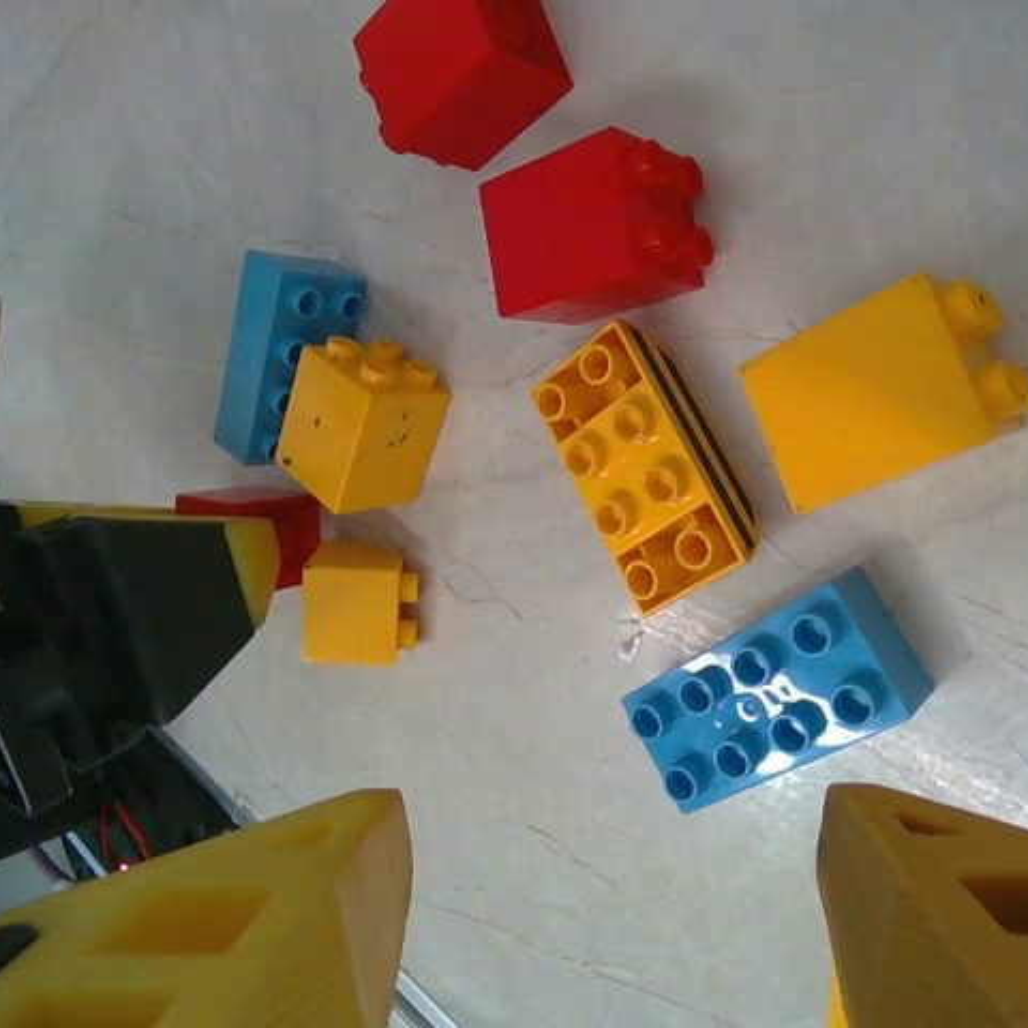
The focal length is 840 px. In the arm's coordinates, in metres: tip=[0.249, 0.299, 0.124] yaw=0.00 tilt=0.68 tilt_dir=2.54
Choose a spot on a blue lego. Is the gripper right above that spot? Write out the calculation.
Blue lego: pixel (780, 686)
Going straight down, the gripper lands at: (866, 649)
Error right in the image ≈ -0.019 m
Error up in the image ≈ -0.011 m
Image right, in the arm's axes = (cos(yaw), sin(yaw)) = (cos(0.00), sin(0.00)) = (1.000, 0.000)
Image up, in the arm's axes = (-sin(yaw), cos(yaw)) = (0.000, 1.000)
Move = error right · image right + error up · image up = -0.019 · (1.000, 0.000) + (-0.011) · (0.000, 1.000) = (-0.019, -0.011) m
New position = tip + move = (0.249, 0.299) + (-0.019, -0.011) = (0.230, 0.288) m
Length of the move = √((-0.019)² + (-0.011)²) = 0.022 m
Lined up (within 0.02 m)? 0.022 ≥ 0.02, so no
